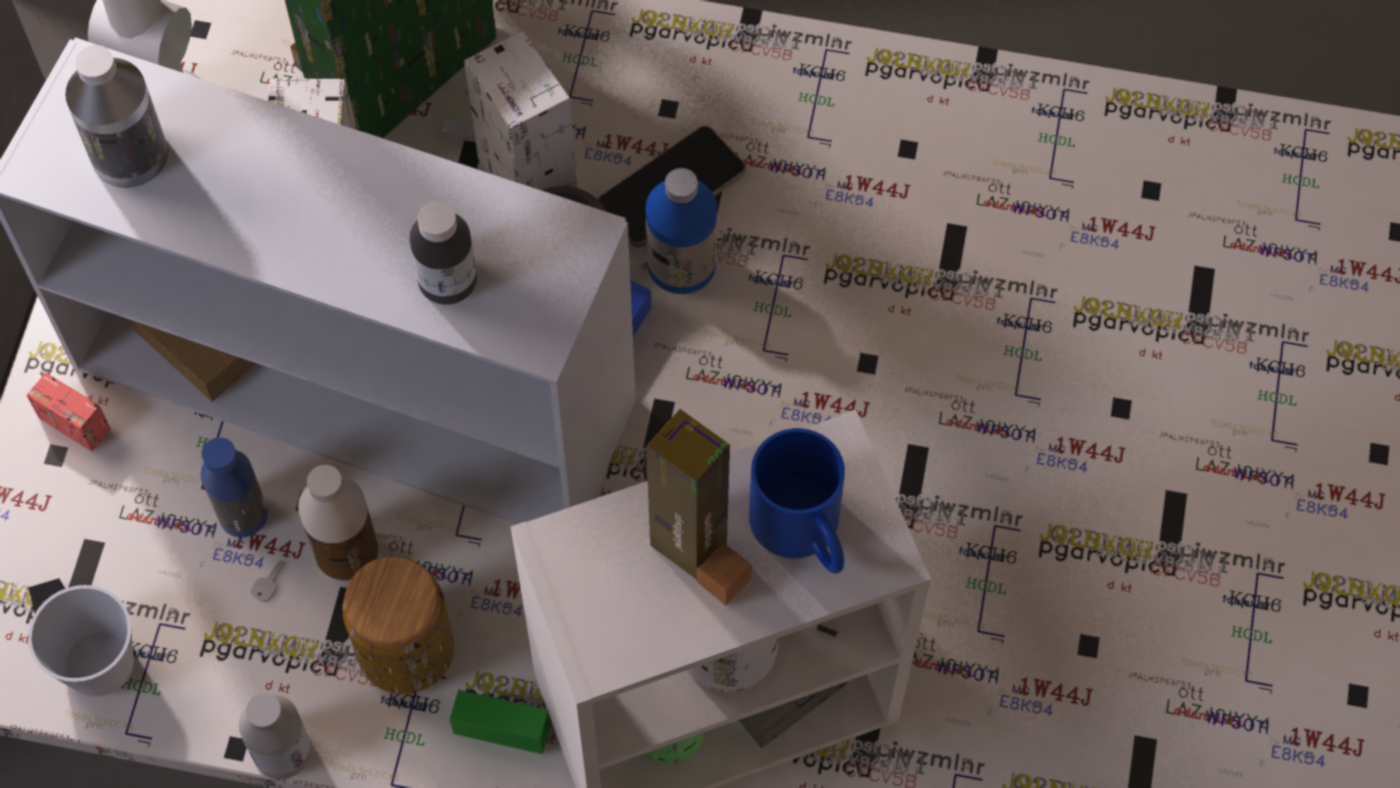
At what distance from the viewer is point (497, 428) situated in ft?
7.31

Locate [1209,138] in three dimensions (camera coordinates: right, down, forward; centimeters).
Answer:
(51.5, -25.8, 256.6)

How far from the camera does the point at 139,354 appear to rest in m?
2.45

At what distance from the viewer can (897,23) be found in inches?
131.82

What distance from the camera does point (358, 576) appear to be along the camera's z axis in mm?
2217

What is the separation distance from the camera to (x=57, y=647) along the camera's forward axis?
7.528 ft

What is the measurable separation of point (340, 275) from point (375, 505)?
0.35m

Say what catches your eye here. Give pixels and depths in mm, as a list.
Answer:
- cup (83, 640): 2322 mm
- box (68, 411): 2370 mm

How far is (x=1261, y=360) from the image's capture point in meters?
2.46

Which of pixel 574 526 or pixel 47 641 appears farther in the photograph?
pixel 47 641

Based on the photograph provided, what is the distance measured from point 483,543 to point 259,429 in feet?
0.81

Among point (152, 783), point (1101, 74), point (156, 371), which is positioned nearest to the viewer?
point (156, 371)

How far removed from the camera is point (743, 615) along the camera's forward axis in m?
1.97

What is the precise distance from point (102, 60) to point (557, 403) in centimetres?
45.8

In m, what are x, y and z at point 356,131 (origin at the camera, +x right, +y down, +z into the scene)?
(-0.293, -0.224, 2.165)

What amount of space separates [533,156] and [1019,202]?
0.49m

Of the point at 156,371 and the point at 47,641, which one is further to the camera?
the point at 156,371

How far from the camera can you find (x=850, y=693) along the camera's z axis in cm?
229.3
